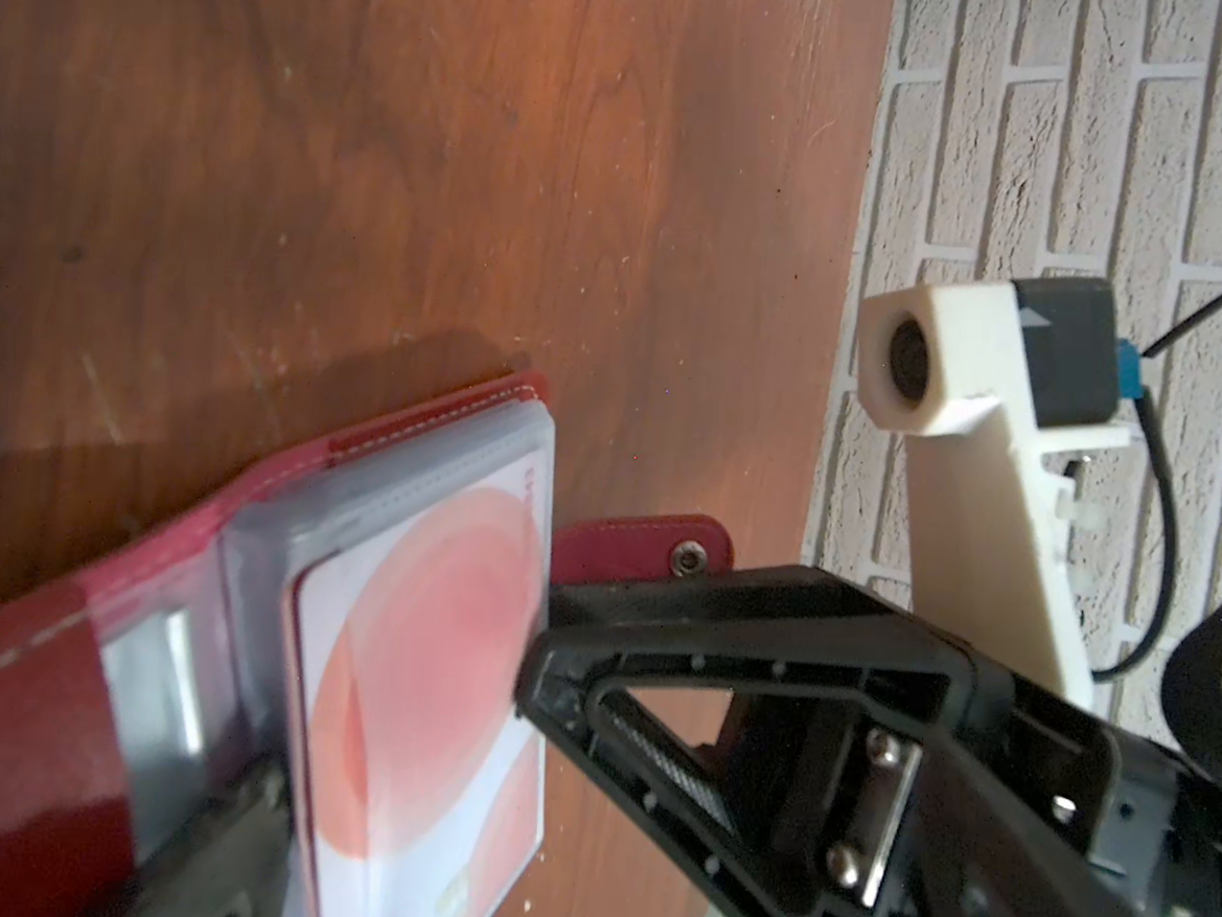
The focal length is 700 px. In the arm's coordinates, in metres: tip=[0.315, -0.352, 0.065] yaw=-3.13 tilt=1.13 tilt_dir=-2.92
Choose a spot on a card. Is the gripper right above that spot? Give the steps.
Card: at (412, 618)
Spot straight below the gripper: (408, 705)
Gap right in the picture ~ 0.003 m
Gap up in the picture ~ 0.013 m
Picture right, in the arm's axes = (cos(yaw), sin(yaw)) = (cos(-3.13), sin(-3.13)) = (-1.000, -0.012)
Picture up, in the arm's axes = (-sin(yaw), cos(yaw)) = (0.012, -1.000)
Move = gap right * picture right + gap up * picture up = 0.003 * (-1.000, -0.012) + 0.013 * (0.012, -1.000) = (-0.003, -0.013) m
Goal = tip + move = (0.315, -0.352) + (-0.003, -0.013) = (0.312, -0.365) m
Length of the move = sqrt((-0.003)**2 + (-0.013)**2) = 0.013 m
Lined up (within 0.02 m)? 0.013 < 0.02, so yes
